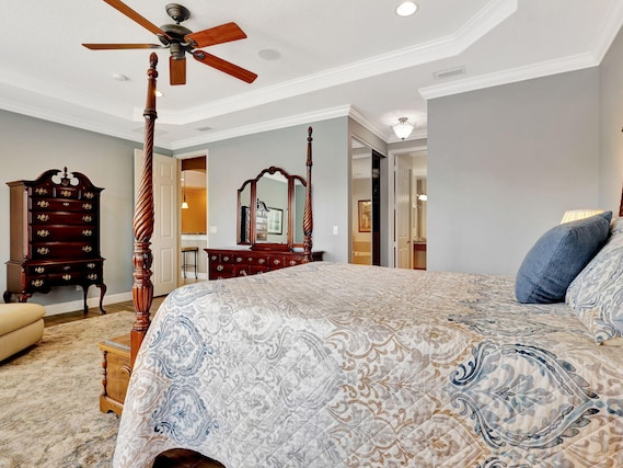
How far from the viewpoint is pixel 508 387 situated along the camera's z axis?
82cm

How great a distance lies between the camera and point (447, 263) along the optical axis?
3.53 m

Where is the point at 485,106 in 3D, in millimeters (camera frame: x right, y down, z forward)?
(1782, -1299, 3314)

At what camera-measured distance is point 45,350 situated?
3088 mm

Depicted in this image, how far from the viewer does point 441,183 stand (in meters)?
3.56

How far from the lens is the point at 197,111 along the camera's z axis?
4.52 meters

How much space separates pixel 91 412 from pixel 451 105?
160 inches

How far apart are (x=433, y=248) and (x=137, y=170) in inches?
176

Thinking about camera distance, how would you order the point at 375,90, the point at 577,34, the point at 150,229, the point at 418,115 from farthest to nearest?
1. the point at 418,115
2. the point at 375,90
3. the point at 577,34
4. the point at 150,229

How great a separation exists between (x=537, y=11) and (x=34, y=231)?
17.3 ft

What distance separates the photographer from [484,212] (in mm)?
3324

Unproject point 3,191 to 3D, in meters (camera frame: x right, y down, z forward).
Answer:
(-3.68, -0.51, 3.97)

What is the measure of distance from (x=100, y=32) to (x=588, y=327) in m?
3.79

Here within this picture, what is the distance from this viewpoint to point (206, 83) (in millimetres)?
3734

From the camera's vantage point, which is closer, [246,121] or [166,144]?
[246,121]

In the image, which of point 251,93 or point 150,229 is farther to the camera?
point 251,93

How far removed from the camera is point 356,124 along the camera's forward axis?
4288 mm

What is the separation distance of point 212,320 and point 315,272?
966mm

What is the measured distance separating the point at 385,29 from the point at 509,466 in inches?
117

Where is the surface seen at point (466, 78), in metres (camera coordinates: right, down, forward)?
(1.56, -1.56, 3.26)

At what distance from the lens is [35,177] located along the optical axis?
13.8 ft

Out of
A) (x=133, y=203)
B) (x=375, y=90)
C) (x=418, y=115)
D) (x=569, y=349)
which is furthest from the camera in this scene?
(x=133, y=203)

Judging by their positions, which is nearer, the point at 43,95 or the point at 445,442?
the point at 445,442
